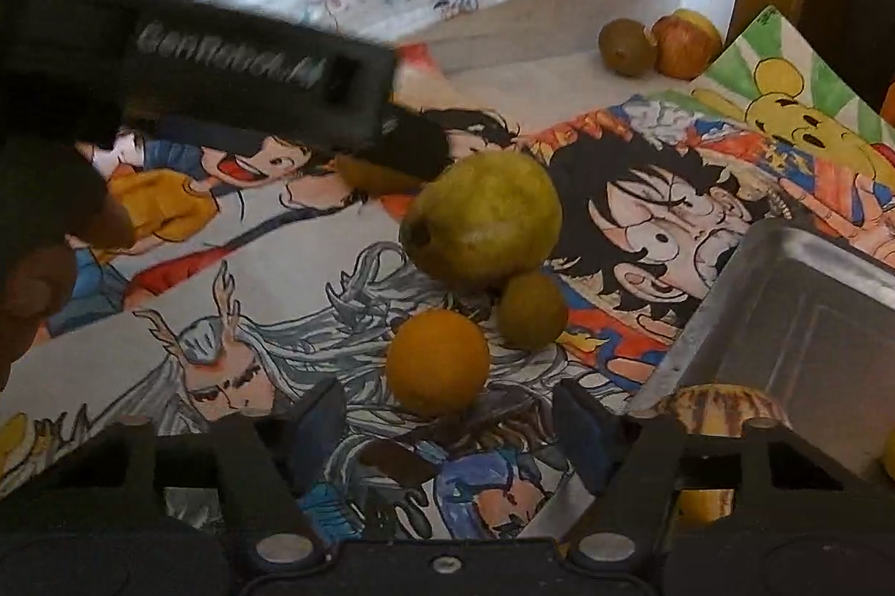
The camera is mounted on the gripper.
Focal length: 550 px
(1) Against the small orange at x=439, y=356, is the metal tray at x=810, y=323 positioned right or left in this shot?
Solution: right
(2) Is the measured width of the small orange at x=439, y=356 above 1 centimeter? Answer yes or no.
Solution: yes
